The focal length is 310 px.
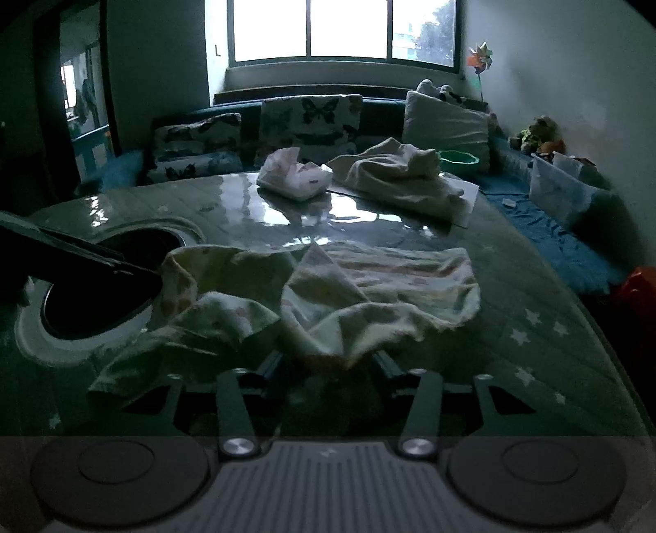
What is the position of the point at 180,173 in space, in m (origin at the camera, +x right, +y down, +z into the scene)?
(-0.852, -0.628, 1.520)

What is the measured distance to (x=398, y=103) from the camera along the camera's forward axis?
5.519 feet

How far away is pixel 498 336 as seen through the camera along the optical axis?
0.817 ft

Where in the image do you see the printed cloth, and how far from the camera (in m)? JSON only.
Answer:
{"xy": [328, 295], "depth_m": 0.223}

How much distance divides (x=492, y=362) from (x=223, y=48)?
8.942 feet

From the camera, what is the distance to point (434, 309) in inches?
10.75

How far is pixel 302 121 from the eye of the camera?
1633 millimetres

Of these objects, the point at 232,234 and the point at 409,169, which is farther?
the point at 409,169

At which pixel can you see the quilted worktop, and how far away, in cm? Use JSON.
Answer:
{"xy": [533, 328], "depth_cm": 25.4}

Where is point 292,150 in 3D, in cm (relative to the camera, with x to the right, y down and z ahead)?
(-5.8, -21.0, 44.7)

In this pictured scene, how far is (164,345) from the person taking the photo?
0.18 metres

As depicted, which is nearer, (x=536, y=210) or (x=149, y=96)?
(x=536, y=210)

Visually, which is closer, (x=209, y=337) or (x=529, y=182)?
(x=209, y=337)

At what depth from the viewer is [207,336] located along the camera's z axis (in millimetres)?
198

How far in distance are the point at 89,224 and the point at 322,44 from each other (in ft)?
8.47

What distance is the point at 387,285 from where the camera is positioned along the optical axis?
297 millimetres

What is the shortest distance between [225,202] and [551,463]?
1.707 ft

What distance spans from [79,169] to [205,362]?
3602mm

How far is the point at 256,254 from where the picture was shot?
0.945 feet
